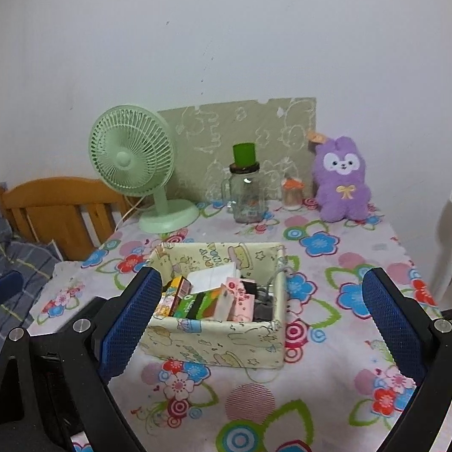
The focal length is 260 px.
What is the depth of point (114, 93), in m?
0.66
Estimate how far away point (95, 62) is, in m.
0.62
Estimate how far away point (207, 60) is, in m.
0.62
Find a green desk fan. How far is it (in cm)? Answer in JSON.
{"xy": [132, 153], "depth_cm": 49.1}
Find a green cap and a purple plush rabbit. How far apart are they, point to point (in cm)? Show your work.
Green cap: pixel (245, 150), depth ~ 58.0 cm
Purple plush rabbit: pixel (344, 195), depth ~ 58.6 cm
Difference in the image plane ~ 24.8 cm
Depth difference = 58.6 - 58.0 = 0.6 cm
Distance = sqrt(difference in the image plane**2 + depth difference**2) = sqrt(24.8**2 + 0.6**2) = 24.8 cm
